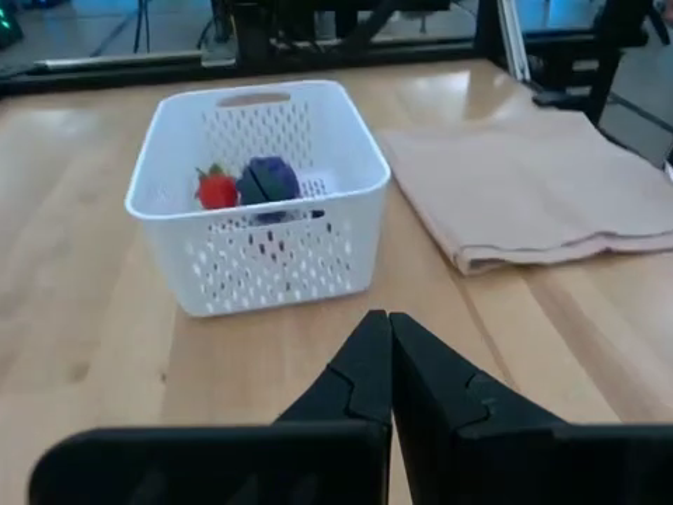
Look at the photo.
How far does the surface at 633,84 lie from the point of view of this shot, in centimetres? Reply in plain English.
The estimated depth of the surface at 633,84 from the camera is 265.9 cm.
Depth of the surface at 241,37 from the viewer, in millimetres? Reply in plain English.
The range from the camera to the surface at 241,37 is 657 mm.
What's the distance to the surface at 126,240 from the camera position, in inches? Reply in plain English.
In camera coordinates, the surface at 126,240 has a depth of 14.1 in.
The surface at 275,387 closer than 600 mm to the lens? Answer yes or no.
Yes.
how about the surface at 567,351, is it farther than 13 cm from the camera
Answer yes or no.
Yes.
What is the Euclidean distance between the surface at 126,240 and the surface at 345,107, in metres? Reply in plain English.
distance from the surface at 126,240 to the surface at 345,107 is roughly 0.199 m
